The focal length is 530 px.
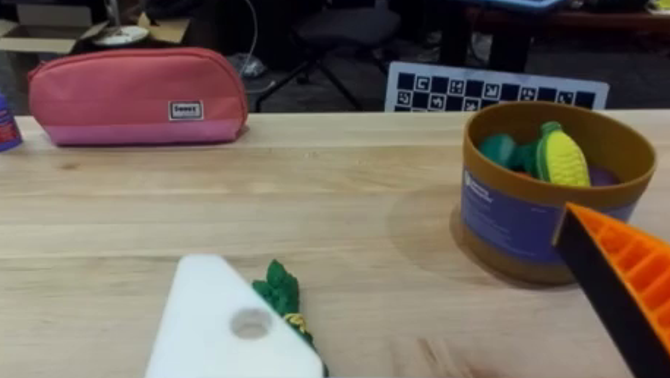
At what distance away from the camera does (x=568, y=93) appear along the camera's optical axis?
1.60 meters

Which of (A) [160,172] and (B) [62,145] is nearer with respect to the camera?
(A) [160,172]

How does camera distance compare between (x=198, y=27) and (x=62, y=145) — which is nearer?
(x=62, y=145)

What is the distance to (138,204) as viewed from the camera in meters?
0.50

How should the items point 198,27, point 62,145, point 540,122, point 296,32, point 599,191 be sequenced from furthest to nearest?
point 198,27 → point 296,32 → point 62,145 → point 540,122 → point 599,191

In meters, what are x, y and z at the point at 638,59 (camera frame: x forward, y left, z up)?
(3.526, -1.965, 0.839)

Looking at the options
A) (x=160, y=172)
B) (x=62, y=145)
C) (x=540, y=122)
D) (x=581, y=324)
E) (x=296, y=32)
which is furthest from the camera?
(x=296, y=32)

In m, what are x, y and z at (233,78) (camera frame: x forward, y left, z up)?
(0.590, 0.114, 0.123)

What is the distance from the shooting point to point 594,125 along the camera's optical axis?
458mm

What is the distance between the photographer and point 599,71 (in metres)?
3.33

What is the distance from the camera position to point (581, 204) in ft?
1.20

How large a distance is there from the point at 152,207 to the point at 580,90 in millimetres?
1439

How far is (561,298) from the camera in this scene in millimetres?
412

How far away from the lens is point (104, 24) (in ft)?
10.39

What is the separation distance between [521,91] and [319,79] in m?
1.67

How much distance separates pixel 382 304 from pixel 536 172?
0.522 ft

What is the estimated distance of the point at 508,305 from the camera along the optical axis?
15.89 inches

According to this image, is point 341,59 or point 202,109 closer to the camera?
point 202,109

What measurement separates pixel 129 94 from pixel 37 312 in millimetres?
272

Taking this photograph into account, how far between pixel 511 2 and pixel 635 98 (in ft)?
6.50

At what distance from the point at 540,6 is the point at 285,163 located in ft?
3.60

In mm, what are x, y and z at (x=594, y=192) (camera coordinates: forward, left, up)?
(360, -172, -2)

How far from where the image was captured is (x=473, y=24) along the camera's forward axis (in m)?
1.53
